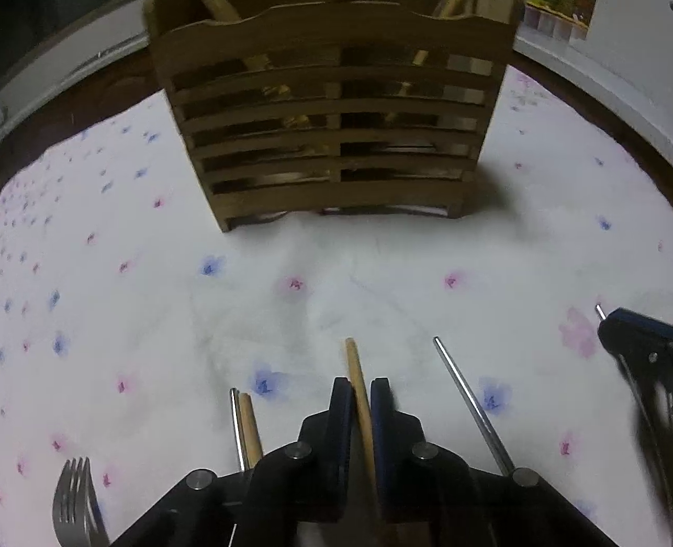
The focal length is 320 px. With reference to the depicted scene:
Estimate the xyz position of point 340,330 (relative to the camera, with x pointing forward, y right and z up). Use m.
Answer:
(0.136, 0.002, -0.024)

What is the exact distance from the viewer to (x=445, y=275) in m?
0.150

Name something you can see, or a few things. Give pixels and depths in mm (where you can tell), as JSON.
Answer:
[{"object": "wooden chopstick", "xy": [355, 363], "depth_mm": 124}, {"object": "slatted wooden utensil holder", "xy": [332, 122], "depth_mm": 122}, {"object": "fork", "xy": [76, 504]}, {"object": "metal chopstick", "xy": [470, 400], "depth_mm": 114}]

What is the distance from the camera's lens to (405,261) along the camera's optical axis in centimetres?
15.6

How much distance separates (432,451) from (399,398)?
0.047 m

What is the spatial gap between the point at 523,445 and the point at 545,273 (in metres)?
0.093

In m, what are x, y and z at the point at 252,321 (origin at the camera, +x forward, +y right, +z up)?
(0.140, -0.038, -0.021)

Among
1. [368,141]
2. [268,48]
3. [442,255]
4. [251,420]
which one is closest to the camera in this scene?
[268,48]

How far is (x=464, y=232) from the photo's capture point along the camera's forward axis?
16.6 centimetres

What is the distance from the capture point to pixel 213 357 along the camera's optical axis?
132 millimetres

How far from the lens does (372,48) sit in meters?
0.096

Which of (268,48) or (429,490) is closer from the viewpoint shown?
(429,490)

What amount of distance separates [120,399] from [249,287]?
0.283 feet

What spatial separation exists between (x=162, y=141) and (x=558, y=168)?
1.116 feet

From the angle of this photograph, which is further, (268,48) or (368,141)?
(368,141)

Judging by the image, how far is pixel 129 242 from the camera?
0.179 metres

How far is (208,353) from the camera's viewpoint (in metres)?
0.132

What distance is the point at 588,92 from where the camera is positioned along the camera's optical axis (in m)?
0.312
